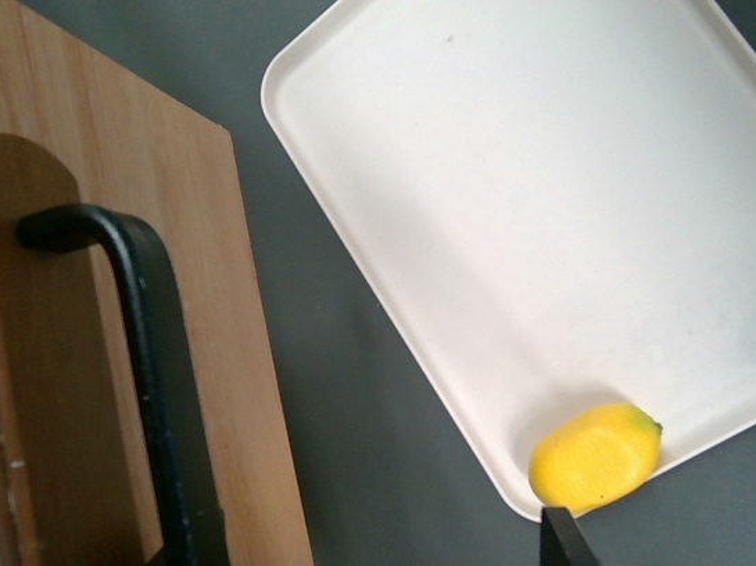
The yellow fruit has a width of 0.05 m.
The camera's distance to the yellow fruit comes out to 0.31 m.
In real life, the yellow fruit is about 0.08 m long.
